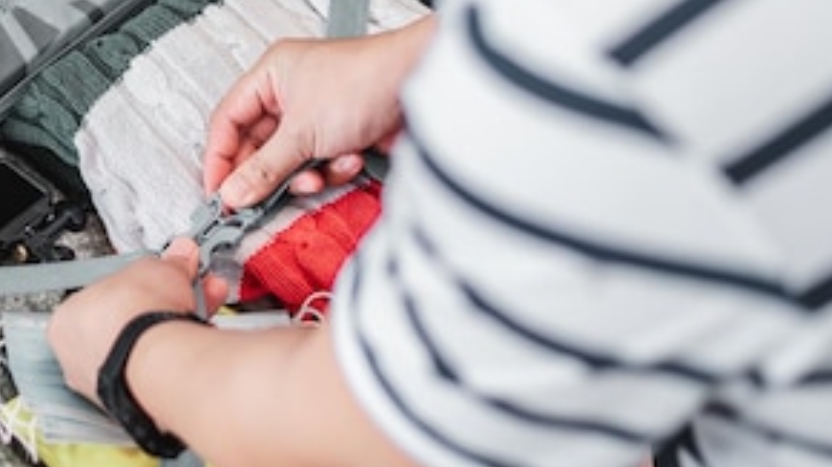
Question: what is distance of the black camera at (1, 216) to the camera
Answer: Approx. 1.802 m

Question: Depth estimate for the red folded garment at (311, 247), please.
Answer: Approx. 1.756 m

Question: Does the wristwatch at (127, 396) lie beyond 4 m of the camera? Yes or no?
Answer: No

